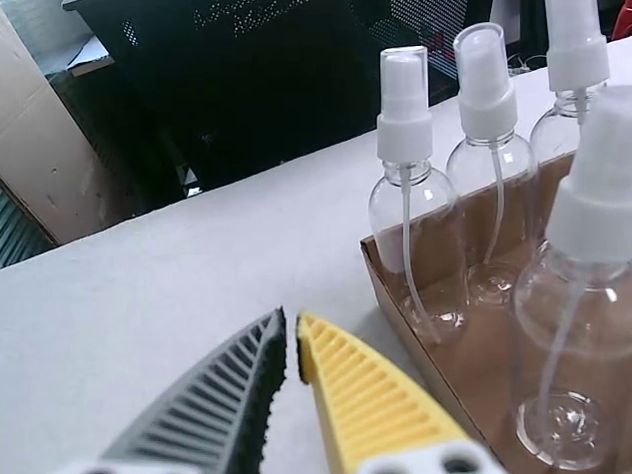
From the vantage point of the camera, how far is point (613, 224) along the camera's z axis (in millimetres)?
120

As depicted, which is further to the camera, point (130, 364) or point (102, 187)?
point (102, 187)

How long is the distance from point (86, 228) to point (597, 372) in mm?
1244

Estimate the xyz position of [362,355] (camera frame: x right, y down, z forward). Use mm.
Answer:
(12, 29, 111)

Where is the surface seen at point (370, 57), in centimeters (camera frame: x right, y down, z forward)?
(6.9, -22.6, 56.9)

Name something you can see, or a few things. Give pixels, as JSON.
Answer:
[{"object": "box", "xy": [395, 298]}]

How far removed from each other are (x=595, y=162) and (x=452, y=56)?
1.775ft

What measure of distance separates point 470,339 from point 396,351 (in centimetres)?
4.0

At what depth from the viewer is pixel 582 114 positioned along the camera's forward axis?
199mm

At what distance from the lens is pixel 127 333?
326 mm

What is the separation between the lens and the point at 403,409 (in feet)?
0.306

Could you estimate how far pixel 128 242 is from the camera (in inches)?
16.88

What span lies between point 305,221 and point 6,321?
0.872ft

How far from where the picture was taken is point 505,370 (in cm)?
22.6

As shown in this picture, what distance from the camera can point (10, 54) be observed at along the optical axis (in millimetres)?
1118

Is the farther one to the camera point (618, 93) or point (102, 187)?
point (102, 187)

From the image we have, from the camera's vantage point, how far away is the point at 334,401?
9.9 cm
